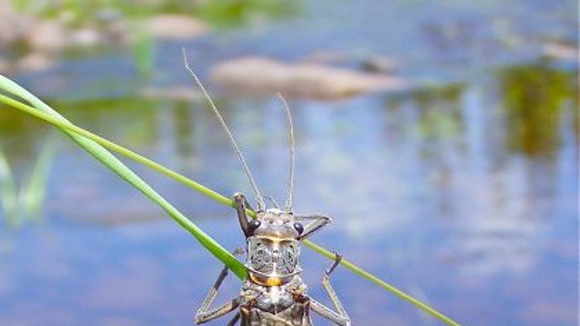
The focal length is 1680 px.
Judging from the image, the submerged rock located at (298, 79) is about 0.55 metres long.
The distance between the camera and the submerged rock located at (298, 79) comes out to 4.79 metres.
